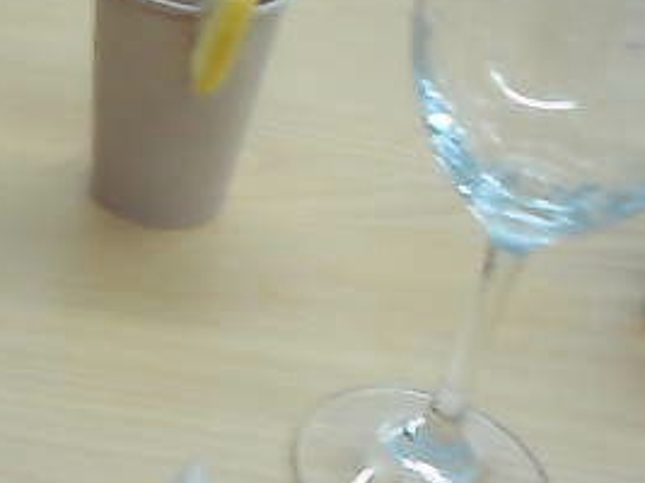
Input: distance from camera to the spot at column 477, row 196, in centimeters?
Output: Its depth is about 25.4 centimeters.
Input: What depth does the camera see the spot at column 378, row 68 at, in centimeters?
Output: 56.2 centimeters from the camera.
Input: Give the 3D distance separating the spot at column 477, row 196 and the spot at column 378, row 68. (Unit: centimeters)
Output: It comes to 31.8 centimeters.
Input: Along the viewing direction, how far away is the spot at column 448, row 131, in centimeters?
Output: 24.6 centimeters from the camera.
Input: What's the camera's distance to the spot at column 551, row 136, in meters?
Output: It's roughly 0.234 meters from the lens.
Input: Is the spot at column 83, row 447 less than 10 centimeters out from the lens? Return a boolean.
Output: False
